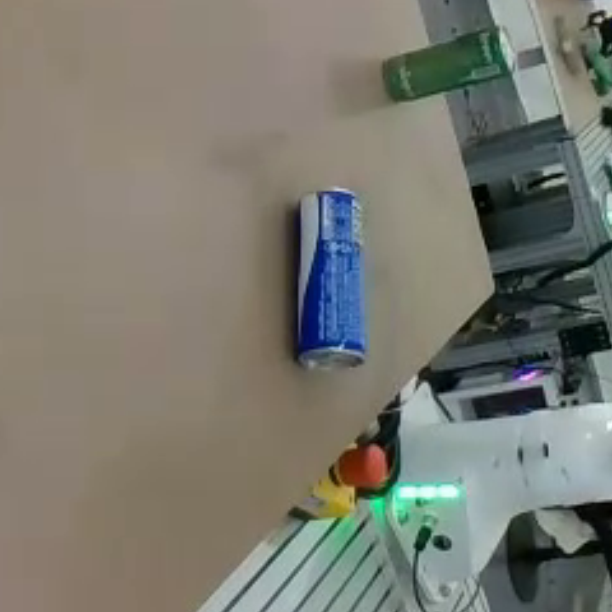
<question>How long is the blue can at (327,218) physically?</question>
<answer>14 cm</answer>
